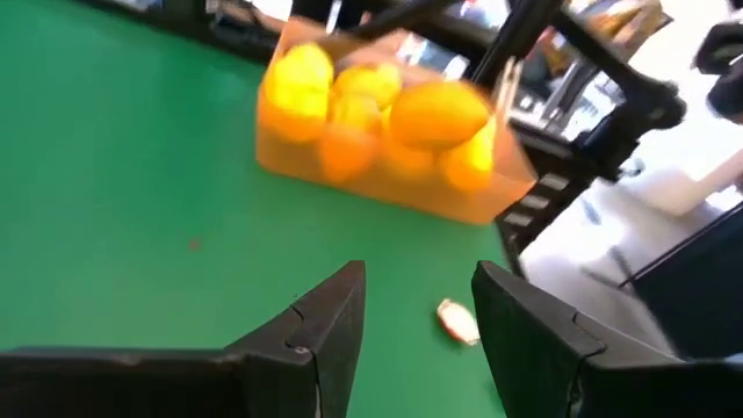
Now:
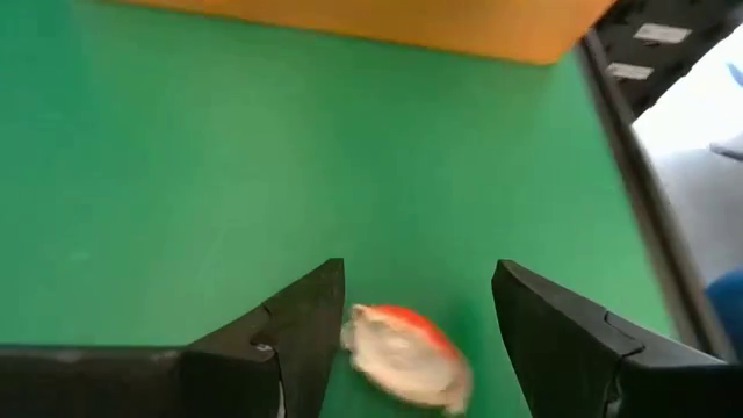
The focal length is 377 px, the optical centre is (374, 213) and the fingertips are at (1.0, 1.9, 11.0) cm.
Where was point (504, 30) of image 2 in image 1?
[460, 205]
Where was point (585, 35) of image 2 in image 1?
[500, 214]
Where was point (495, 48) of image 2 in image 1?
[456, 215]
